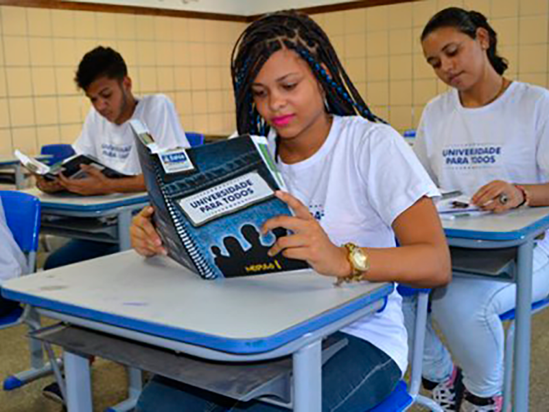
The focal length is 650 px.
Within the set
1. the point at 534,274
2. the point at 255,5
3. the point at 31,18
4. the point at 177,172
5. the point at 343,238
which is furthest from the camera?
the point at 255,5

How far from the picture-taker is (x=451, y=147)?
2.21 meters

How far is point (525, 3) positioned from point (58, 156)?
3527 millimetres

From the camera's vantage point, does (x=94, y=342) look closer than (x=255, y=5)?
Yes

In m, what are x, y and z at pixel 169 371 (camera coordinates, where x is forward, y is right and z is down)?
(1.01, -0.16, 0.26)

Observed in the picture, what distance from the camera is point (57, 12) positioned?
4814mm

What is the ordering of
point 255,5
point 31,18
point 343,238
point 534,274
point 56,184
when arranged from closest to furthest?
point 343,238 < point 534,274 < point 56,184 < point 31,18 < point 255,5

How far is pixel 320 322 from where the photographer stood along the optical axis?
941mm

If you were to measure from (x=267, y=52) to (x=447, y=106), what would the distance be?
3.77 ft

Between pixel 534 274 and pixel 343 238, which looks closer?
pixel 343 238

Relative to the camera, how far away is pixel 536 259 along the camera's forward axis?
74.5 inches

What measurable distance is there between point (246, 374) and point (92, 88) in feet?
6.86

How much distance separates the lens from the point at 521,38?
4716mm

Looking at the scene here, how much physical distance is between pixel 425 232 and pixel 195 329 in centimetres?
51

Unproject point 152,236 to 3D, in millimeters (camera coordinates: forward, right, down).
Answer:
(1368, -256, 64)

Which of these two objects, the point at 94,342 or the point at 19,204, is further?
the point at 19,204

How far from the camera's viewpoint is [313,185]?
1395mm

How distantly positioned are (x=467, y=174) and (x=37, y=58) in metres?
3.63

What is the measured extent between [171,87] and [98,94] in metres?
2.91

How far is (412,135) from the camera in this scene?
4.55m

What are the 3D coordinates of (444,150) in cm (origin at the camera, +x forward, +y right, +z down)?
(223, 59, -19)

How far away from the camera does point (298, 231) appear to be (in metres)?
1.04

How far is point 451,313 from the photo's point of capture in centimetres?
181
